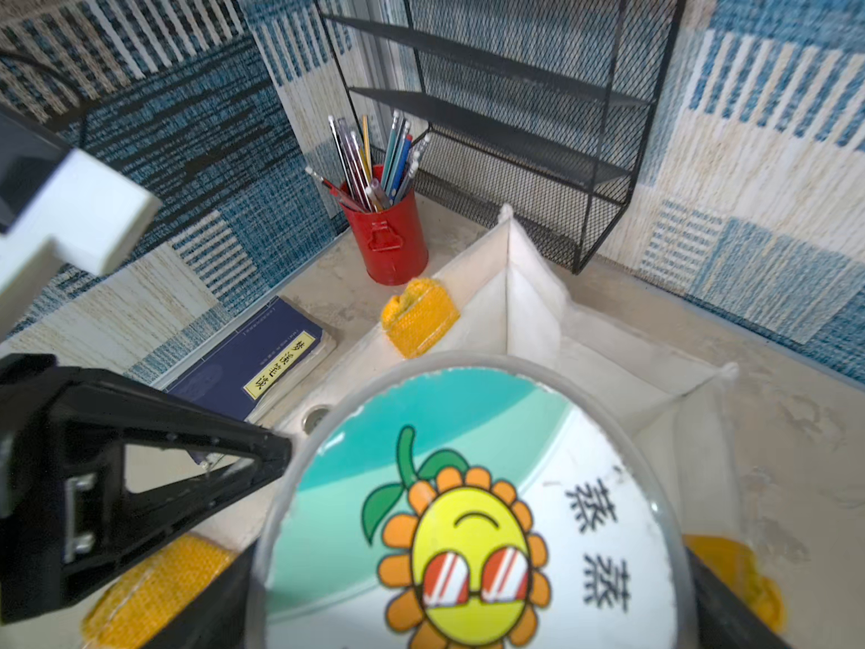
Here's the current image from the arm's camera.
From the end effector fingertips to the red pencil cup it is 43 cm.
Measured left/right from the fingertips, the blue book sits 25 cm left.
Counting only the direction the gripper points, the blue book is ahead of the jaw tips by 34 cm.
